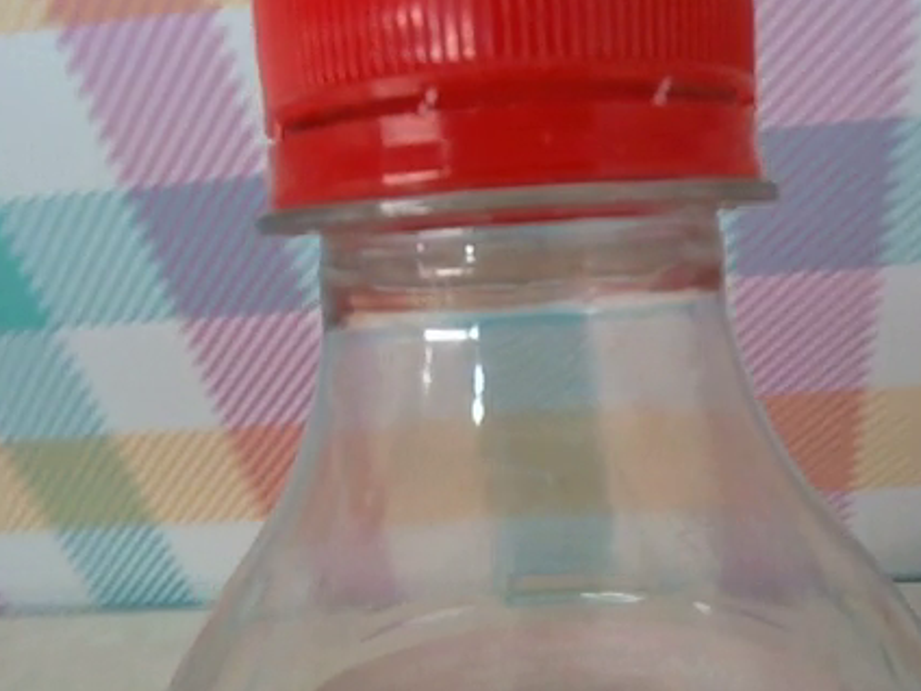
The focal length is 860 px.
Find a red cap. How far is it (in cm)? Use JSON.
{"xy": [448, 53], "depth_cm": 6.3}
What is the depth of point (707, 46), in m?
0.07
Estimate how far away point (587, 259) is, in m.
0.07
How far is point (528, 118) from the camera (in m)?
0.07
